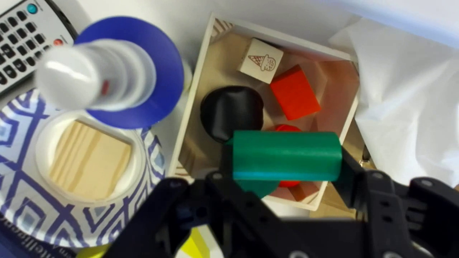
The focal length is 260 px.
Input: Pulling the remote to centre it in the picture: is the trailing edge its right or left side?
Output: left
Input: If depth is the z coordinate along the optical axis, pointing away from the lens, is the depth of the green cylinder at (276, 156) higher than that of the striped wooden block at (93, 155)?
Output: no
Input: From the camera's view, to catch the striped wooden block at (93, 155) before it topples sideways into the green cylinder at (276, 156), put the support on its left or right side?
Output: right
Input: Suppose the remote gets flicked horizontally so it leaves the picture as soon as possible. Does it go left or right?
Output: left
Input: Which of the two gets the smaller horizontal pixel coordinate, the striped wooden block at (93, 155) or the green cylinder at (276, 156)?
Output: the striped wooden block
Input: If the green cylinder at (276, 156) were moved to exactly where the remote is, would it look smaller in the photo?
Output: yes
